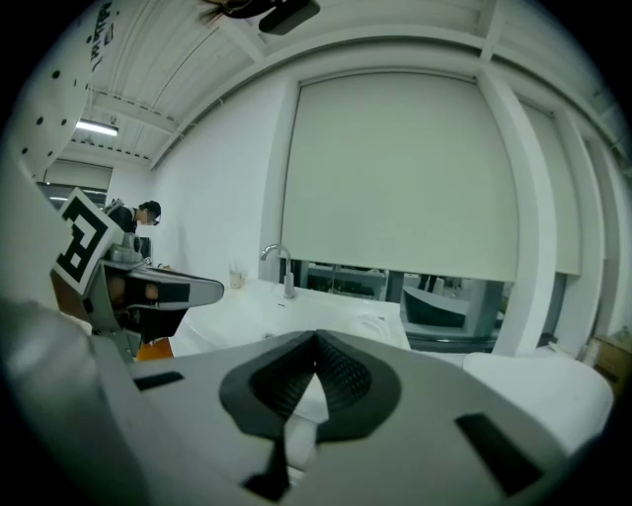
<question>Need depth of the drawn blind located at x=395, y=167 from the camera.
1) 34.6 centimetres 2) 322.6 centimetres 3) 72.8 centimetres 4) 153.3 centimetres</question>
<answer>3)</answer>
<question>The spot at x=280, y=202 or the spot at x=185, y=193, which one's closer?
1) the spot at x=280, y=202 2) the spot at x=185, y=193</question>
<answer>1)</answer>
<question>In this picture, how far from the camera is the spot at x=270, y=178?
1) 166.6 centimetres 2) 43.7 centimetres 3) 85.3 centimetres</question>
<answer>3)</answer>
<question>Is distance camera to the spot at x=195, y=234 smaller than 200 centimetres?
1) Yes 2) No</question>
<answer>1)</answer>
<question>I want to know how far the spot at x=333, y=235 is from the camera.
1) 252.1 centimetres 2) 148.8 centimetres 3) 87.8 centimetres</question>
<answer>3)</answer>
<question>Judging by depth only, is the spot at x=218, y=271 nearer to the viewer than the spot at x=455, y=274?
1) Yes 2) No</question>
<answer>2)</answer>
